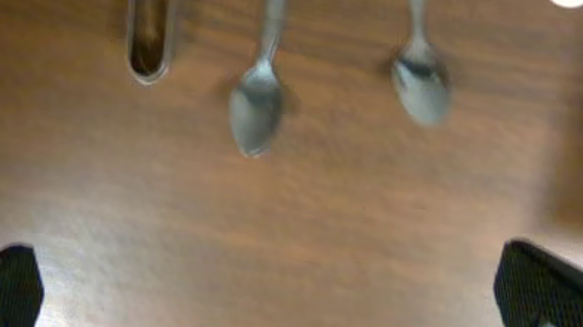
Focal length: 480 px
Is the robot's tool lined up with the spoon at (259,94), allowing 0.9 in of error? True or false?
False.
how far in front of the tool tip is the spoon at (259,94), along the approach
15.8 cm.
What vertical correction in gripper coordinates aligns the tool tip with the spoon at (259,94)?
3.8 cm down.
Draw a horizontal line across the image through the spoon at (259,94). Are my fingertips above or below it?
Below.
